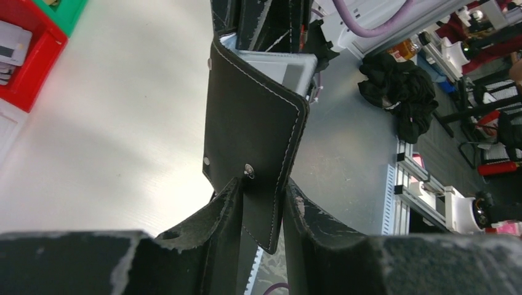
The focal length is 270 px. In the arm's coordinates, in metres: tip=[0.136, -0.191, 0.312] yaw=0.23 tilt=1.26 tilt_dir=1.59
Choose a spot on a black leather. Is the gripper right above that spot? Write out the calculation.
Black leather: at (256, 110)
Going straight down, the gripper lands at: (153, 215)
Offset right in the image ~ -0.019 m (measured in the arm's xy plane; from this camera angle, the point appears right of the landing spot)
Offset up in the image ~ 0.028 m
Image right, in the arm's axes = (cos(yaw), sin(yaw)) = (cos(0.23), sin(0.23)) = (0.974, 0.228)
Image up, in the arm's axes = (-sin(yaw), cos(yaw)) = (-0.228, 0.974)
Move = offset right * image right + offset up * image up = -0.019 * (0.974, 0.228) + 0.028 * (-0.228, 0.974) = (-0.025, 0.023) m
Target = tip + move = (0.136, -0.191) + (-0.025, 0.023) = (0.111, -0.168) m
Distance to move = sqrt((-0.025)**2 + 0.023**2) = 0.034 m
Lined up (within 0.02 m)? 0.034 >= 0.02, so no
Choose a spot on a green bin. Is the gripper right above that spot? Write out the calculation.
Green bin: at (64, 13)
Going straight down, the gripper lands at: (153, 215)
Offset right in the image ~ -0.155 m
Offset up in the image ~ 0.262 m
Image right, in the arm's axes = (cos(yaw), sin(yaw)) = (cos(0.23), sin(0.23)) = (0.974, 0.228)
Image up, in the arm's axes = (-sin(yaw), cos(yaw)) = (-0.228, 0.974)
Move = offset right * image right + offset up * image up = -0.155 * (0.974, 0.228) + 0.262 * (-0.228, 0.974) = (-0.211, 0.220) m
Target = tip + move = (0.136, -0.191) + (-0.211, 0.220) = (-0.075, 0.029) m
Distance to move = sqrt((-0.211)**2 + 0.220**2) = 0.305 m
Lined up (within 0.02 m)? 0.305 >= 0.02, so no
